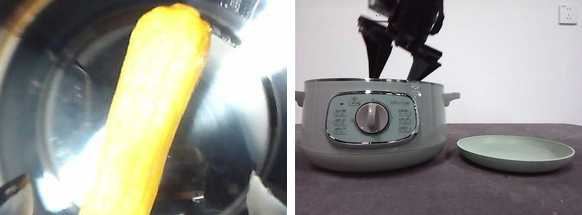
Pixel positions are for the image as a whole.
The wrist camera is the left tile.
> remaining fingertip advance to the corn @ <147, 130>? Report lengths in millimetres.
48 mm ahead.
